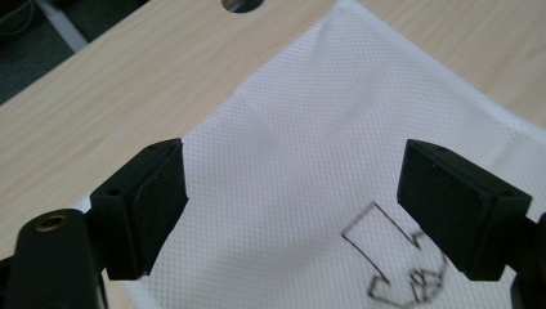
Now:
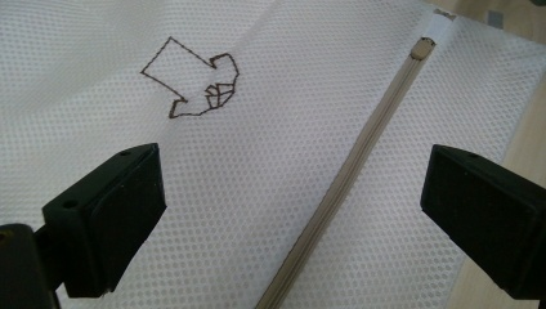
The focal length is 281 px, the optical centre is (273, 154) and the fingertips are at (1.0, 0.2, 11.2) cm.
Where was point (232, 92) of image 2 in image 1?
[440, 286]
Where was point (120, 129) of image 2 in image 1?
[315, 293]
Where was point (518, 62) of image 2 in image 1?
out of view
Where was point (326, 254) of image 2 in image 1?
out of view
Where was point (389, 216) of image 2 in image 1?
out of view
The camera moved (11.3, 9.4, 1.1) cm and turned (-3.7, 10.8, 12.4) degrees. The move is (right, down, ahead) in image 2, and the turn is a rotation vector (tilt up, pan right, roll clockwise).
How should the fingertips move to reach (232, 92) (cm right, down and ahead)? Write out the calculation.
In image 1: (440, 286)
Lens distortion: small
Without the rotation = (440, 286) rotated by (3.7, -10.8, -12.4) degrees = (391, 225)
Parallax in x = 391 - 232 = 159 px
Pixels from centre = 391 - 273 = 118 px
Depth = (focal length * move right - pixels from centre * move ahead) / parallax = (281 * 11.3 - 118 * 1.1) / 159 = (3175.3 - 129.8) / 159 = 3045.5 / 159 = 19.2 cm
Right of the camera = (x - centre x) * depth / focal length = (232 - 273) * 19.2 / 281 = -2.8 cm
Down from the camera = (y - centre y) * depth / focal length = (92 - 154) * 19.2 / 281 = -4.2 cm
Offset = (right, down, depth) - fingertips = (-2.8, -4.2, 19.2) - (1.0, 0.2, 11.2) = (-3.8, -4.4, 8.0) cm
Between the fingers? no
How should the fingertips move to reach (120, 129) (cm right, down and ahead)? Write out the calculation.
In image 1: (315, 293)
Lens distortion: small
Without the rotation = (315, 293) rotated by (3.7, -10.8, -12.4) degrees = (287, 263)
Parallax in x = 287 - 120 = 167 px
Pixels from centre = 287 - 273 = 14 px
Depth = (focal length * move right - pixels from centre * move ahead) / parallax = (281 * 11.3 - 14 * 1.1) / 167 = (3175.3 - 15.4) / 167 = 3159.9 / 167 = 18.9 cm
Right of the camera = (x - centre x) * depth / focal length = (120 - 273) * 18.9 / 281 = -10.3 cm
Down from the camera = (y - centre y) * depth / focal length = (129 - 154) * 18.9 / 281 = -1.7 cm
Offset = (right, down, depth) - fingertips = (-10.3, -1.7, 18.9) - (1.0, 0.2, 11.2) = (-11.3, -1.9, 7.7) cm
Between the fingers? no
